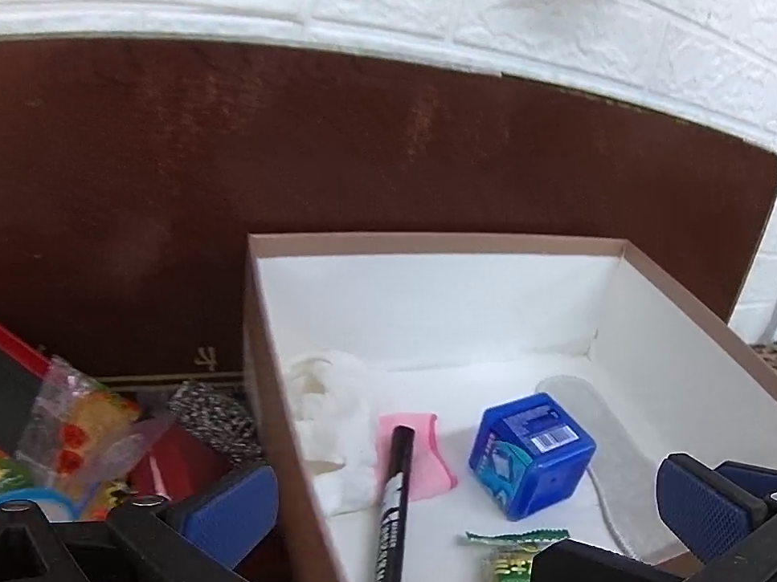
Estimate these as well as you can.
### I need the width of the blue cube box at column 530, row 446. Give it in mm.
72 mm

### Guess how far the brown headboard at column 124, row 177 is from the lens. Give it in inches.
11.8 in

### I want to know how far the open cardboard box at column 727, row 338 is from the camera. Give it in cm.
39.3 cm

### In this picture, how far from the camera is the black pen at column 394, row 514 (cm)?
32.7 cm

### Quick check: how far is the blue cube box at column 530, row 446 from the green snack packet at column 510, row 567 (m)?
0.073 m

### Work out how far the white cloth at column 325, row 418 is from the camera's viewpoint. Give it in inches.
13.6 in

